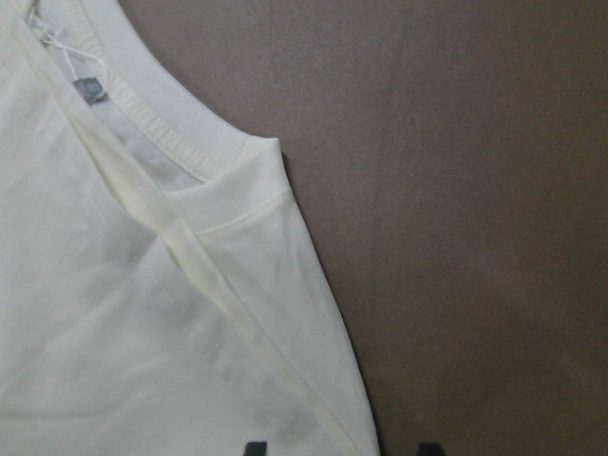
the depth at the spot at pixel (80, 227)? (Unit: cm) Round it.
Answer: Maybe 20 cm.
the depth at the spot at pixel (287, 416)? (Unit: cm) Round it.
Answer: Maybe 17 cm.
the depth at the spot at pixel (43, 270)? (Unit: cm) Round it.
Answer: Maybe 20 cm.
